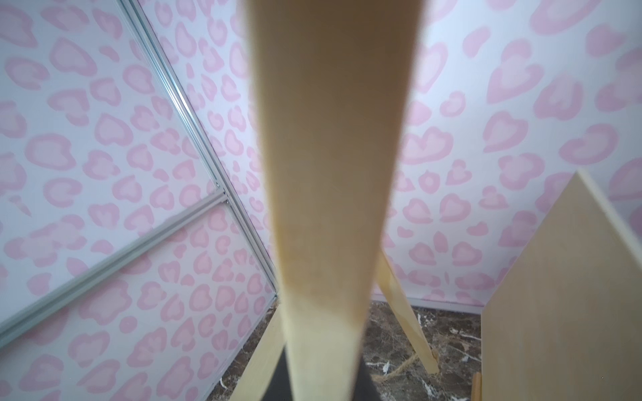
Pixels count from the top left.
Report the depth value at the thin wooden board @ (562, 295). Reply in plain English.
The thin wooden board @ (562, 295) has a depth from the camera of 249 millimeters.

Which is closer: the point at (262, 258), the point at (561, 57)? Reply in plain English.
In the depth comparison of the point at (262, 258) and the point at (561, 57), the closer one is the point at (561, 57).

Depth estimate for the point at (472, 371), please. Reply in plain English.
The depth at the point at (472, 371) is 419 millimeters.

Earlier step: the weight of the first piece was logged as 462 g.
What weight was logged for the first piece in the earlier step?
The first piece's weight was logged as 462 g.

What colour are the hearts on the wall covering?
The hearts on the wall covering are pink.

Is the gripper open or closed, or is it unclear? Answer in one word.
Unclear

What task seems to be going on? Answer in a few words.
Handling wooden boards

